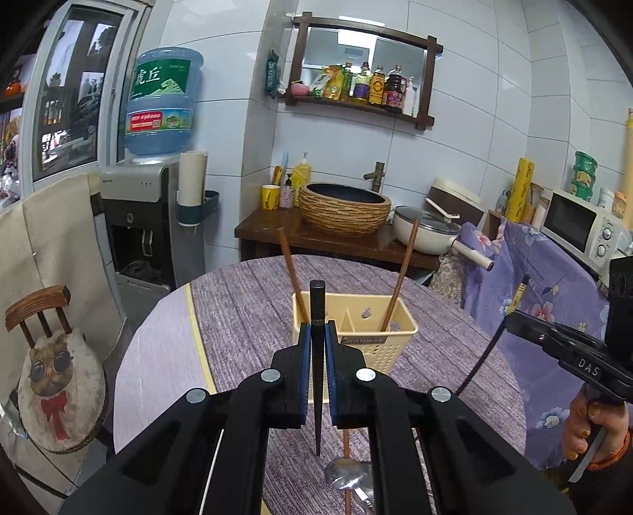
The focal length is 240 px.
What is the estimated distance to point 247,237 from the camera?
86.4 cm

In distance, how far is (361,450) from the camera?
252 millimetres

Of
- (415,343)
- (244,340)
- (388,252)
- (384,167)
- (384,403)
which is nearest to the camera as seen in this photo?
(384,403)

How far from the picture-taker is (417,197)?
1194mm

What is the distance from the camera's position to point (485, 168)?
3.489ft

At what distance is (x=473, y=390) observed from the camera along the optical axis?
0.344 m

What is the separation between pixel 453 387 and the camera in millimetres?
353

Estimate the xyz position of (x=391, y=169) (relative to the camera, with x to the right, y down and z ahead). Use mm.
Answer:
(379, -497, 1140)

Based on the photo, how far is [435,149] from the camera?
3.483 ft

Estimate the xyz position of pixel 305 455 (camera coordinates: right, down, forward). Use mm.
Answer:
(-15, 240, 239)

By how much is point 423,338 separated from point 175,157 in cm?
89.0

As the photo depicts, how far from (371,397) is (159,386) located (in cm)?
35.6

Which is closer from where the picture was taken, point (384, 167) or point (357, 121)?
point (357, 121)

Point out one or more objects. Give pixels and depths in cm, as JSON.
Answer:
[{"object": "utensil basket", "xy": [390, 337], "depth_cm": 25.4}, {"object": "brown chopsticks", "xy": [404, 269], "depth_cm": 31.0}, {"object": "black chopstick", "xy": [317, 357], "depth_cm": 12.3}]

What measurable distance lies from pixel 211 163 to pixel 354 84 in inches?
29.10

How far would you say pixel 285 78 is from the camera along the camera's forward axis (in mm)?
937

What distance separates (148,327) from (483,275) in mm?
1037

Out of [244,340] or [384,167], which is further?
[384,167]
